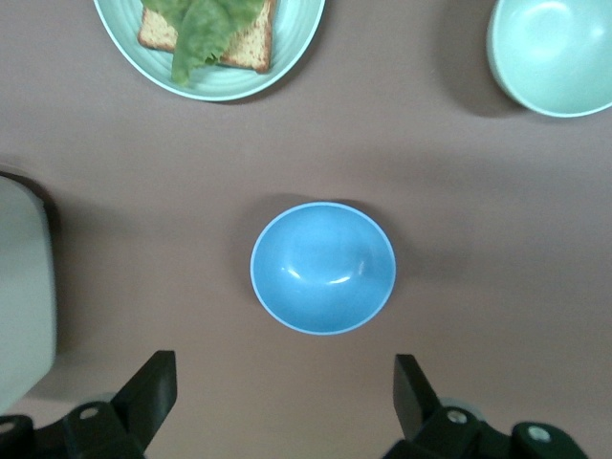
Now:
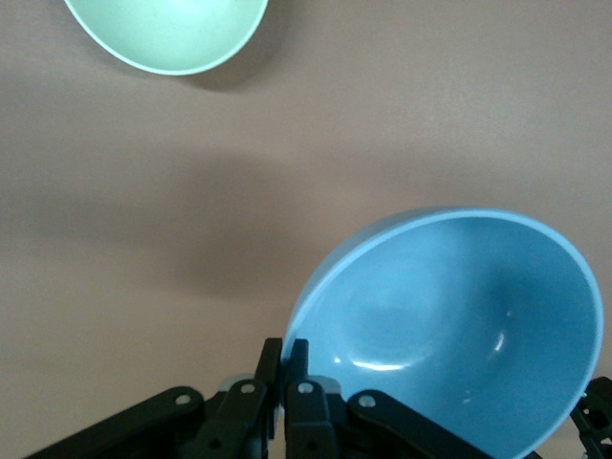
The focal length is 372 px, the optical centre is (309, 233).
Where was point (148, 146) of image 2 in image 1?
[487, 175]
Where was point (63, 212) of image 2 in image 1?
[405, 234]
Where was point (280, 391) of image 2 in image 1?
on the gripper
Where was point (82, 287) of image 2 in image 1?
[408, 297]
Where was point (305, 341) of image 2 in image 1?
on the gripper
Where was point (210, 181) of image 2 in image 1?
[535, 202]
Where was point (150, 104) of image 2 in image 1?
[495, 140]
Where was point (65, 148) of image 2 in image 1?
[418, 181]
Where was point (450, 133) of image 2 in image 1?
out of view
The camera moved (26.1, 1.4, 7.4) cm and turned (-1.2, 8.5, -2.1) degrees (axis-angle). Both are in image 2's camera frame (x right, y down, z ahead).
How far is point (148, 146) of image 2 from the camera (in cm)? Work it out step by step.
Match in image 1: (487, 175)
Lens distortion: small
With the camera's turn undone = (487, 175) rotated by (1.2, -8.5, 2.1) degrees = (426, 176)
Disparity in x = 426 - 148 = 278 px
Pixels from centre = 426 - 309 = 117 px
Depth = (focal length * move right - pixels from centre * move ahead) / disparity = (372 * 26.1 - 117 * 7.4) / 278 = (9709.2 - 865.8) / 278 = 8843.4 / 278 = 31.8 cm
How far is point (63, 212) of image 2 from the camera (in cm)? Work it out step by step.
Match in image 1: (405, 234)
Lens distortion: small
With the camera's turn undone = (405, 234) rotated by (1.2, -8.5, 2.1) degrees = (348, 229)
Disparity in x = 348 - 63 = 285 px
Pixels from centre = 348 - 309 = 39 px
Depth = (focal length * move right - pixels from centre * move ahead) / disparity = (372 * 26.1 - 39 * 7.4) / 285 = (9709.2 - 288.6) / 285 = 9420.6 / 285 = 33.1 cm
